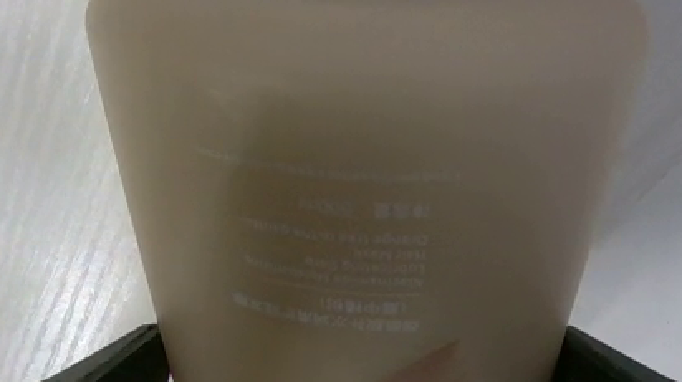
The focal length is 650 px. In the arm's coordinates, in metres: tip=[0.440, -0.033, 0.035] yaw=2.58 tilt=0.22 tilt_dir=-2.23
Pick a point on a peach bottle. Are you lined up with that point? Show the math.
Peach bottle: pixel (365, 177)
Going straight down, the gripper lands at: (354, 336)
Offset right in the image ≈ 0.002 m
Offset up in the image ≈ 0.063 m
Image right, in the arm's axes = (cos(yaw), sin(yaw)) = (cos(2.58), sin(2.58)) = (-0.846, 0.533)
Image up, in the arm's axes = (-sin(yaw), cos(yaw)) = (-0.533, -0.846)
Move = offset right × image right + offset up × image up = 0.002 × (-0.846, 0.533) + 0.063 × (-0.533, -0.846) = (-0.035, -0.052) m
Goal = tip + move = (0.440, -0.033) + (-0.035, -0.052) = (0.405, -0.085) m
Length of the move = √((-0.035)² + (-0.052)²) = 0.063 m
Lined up (within 0.02 m)? 0.063 ≥ 0.02, so no
